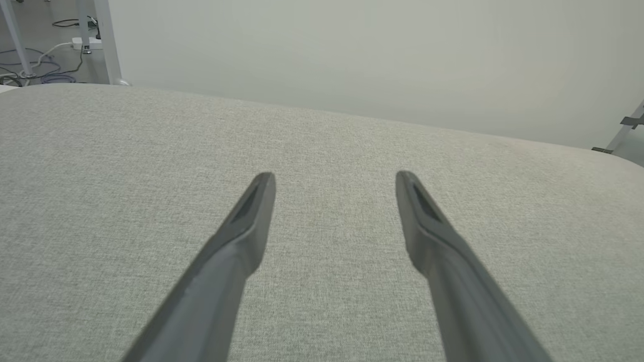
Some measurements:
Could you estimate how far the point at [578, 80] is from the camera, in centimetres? Roughly 63.1 centimetres
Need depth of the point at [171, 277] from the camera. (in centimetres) Roughly 20.1 centimetres
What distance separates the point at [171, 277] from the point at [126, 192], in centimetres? Roughly 9.4 centimetres
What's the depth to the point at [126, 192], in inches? Roughly 9.8 inches
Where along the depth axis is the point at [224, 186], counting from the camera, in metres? Roughly 0.271 metres
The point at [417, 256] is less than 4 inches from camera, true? Yes
